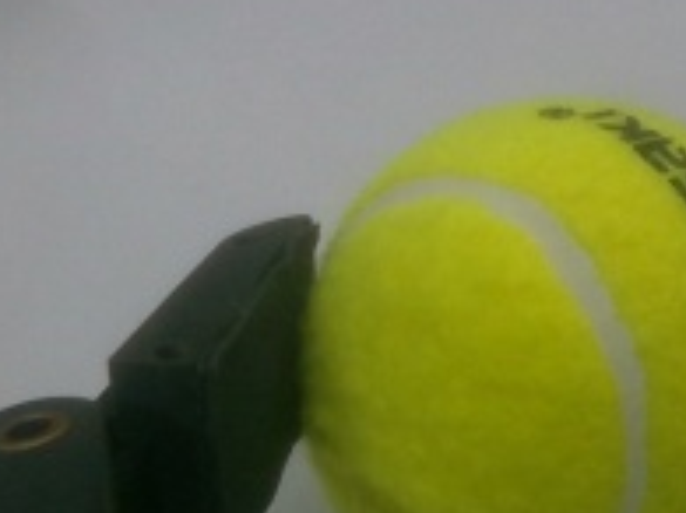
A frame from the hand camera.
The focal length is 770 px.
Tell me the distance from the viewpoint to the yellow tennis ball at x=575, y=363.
About 7 centimeters.
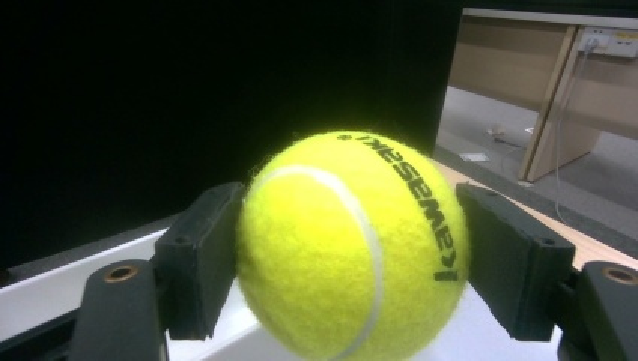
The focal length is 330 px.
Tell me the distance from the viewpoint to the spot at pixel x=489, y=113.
About 234 centimeters.
